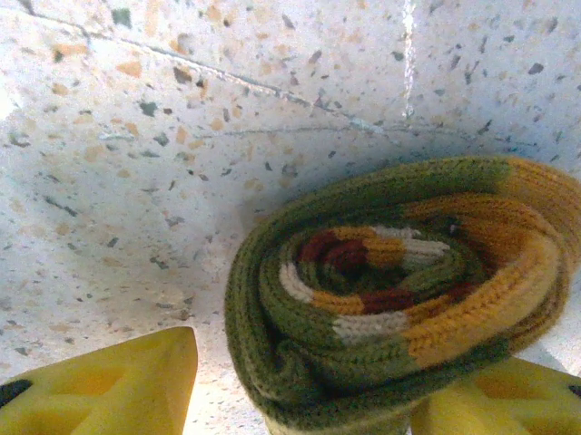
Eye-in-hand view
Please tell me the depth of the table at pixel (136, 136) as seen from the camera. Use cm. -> 6.3
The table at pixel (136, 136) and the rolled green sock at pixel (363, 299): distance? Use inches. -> 2.0
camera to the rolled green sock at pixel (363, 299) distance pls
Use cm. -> 6.5
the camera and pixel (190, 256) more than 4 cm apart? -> Yes
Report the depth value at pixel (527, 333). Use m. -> 0.062
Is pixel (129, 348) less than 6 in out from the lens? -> Yes
